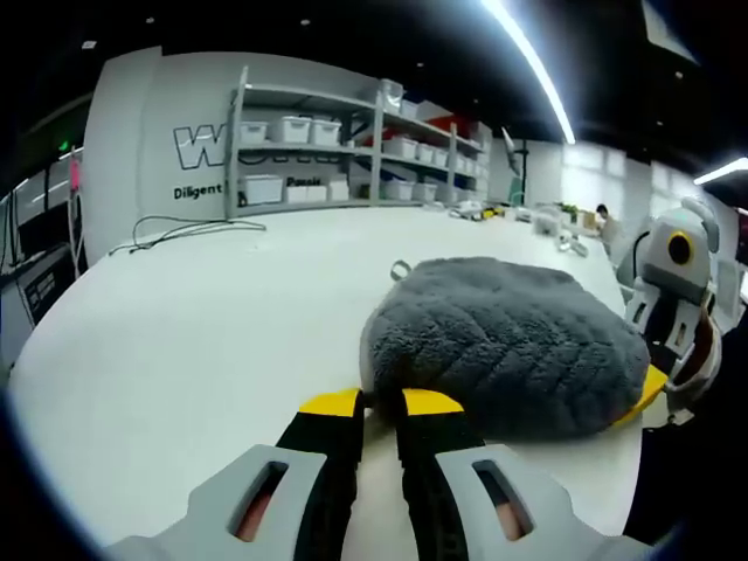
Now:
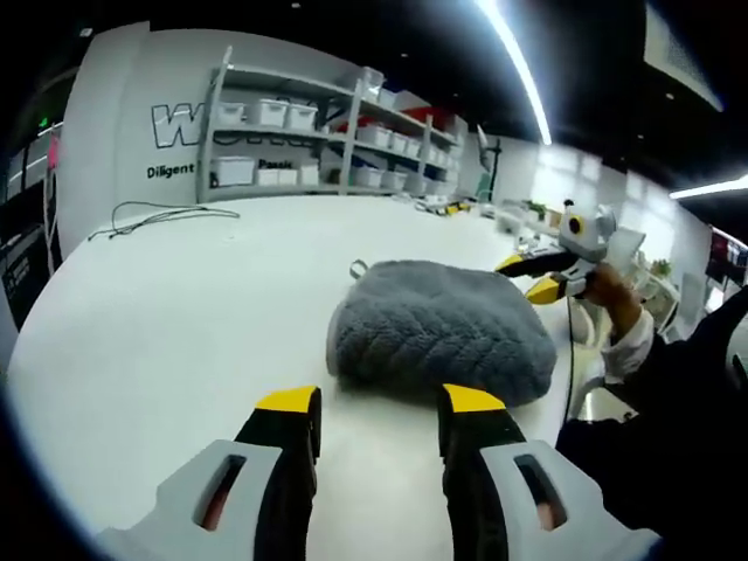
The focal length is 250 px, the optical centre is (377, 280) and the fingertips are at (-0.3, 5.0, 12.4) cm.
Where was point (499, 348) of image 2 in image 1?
[587, 357]
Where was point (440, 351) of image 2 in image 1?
[509, 365]
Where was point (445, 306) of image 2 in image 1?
[515, 303]
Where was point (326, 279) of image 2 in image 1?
[362, 288]
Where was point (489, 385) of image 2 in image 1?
[574, 406]
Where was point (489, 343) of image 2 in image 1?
[575, 349]
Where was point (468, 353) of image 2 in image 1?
[549, 366]
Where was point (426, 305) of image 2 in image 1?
[488, 303]
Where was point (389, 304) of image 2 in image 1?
[439, 304]
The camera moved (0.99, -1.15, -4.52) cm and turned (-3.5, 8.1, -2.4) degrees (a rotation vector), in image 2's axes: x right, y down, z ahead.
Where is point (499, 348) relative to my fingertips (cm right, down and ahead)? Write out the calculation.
Match in image 1: (587, 357)
Lens distortion: too large to triangulate
Estimated depth: about 15.0 cm
Right of the camera: about 8.2 cm
Down from the camera: about 4.7 cm
Offset = (right, down, depth) - fingertips = (8.2, 4.7, 15.0) - (-0.3, 5.0, 12.4) = (8.5, -0.3, 2.6) cm
Would the fingertips close on that exact spot? no
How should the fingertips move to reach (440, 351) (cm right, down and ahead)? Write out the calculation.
Match in image 1: (509, 365)
Lens distortion: too large to triangulate
Estimated depth: about 15.7 cm
Right of the camera: about 4.1 cm
Down from the camera: about 4.7 cm
Offset = (right, down, depth) - fingertips = (4.1, 4.7, 15.7) - (-0.3, 5.0, 12.4) = (4.4, -0.3, 3.3) cm
Would the fingertips close on that exact spot? no
